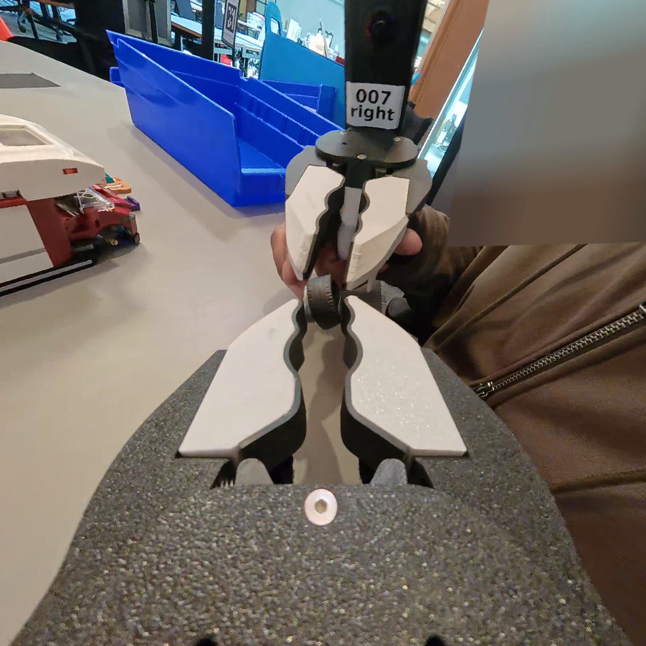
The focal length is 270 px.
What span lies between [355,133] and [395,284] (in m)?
0.147

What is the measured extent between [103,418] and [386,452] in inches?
6.47

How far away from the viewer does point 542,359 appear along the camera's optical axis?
6.97 inches

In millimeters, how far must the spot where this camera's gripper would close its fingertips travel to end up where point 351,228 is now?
97

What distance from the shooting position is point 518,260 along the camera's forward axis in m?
0.231

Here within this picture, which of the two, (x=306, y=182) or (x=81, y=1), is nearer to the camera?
(x=306, y=182)

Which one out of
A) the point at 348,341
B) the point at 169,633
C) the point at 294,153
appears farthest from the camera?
the point at 294,153

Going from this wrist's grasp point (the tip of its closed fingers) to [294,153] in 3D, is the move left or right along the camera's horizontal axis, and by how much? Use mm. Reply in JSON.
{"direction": "left", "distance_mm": 49}

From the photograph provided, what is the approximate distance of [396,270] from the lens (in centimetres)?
27.5

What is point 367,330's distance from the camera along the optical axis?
103mm

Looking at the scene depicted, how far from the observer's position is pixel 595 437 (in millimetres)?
138

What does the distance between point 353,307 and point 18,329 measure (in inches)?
8.28

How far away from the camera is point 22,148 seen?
0.160m

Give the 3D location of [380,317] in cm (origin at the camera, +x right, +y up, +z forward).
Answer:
(2.3, 0.2, 11.1)

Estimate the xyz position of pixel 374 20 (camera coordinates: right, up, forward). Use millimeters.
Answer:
(28, 167, 149)

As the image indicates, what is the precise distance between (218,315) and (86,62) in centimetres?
224.5

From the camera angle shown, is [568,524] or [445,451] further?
[568,524]

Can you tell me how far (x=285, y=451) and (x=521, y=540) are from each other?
0.172 feet

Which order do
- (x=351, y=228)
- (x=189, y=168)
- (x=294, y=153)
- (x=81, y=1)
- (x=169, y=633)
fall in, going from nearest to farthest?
(x=169, y=633) → (x=351, y=228) → (x=189, y=168) → (x=294, y=153) → (x=81, y=1)

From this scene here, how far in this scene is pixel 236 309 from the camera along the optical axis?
0.782 ft

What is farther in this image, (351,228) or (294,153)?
(294,153)

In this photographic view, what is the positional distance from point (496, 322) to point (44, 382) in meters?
0.315

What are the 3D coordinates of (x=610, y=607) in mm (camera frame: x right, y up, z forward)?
(116, -115, 109)

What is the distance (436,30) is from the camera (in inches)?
48.07

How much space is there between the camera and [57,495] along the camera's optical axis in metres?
0.125

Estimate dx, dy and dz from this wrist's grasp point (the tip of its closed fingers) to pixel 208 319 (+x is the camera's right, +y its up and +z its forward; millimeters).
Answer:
(-93, -7, 77)

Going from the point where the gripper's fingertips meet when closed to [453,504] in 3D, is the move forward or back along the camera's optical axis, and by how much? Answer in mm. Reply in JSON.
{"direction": "back", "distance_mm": 94}
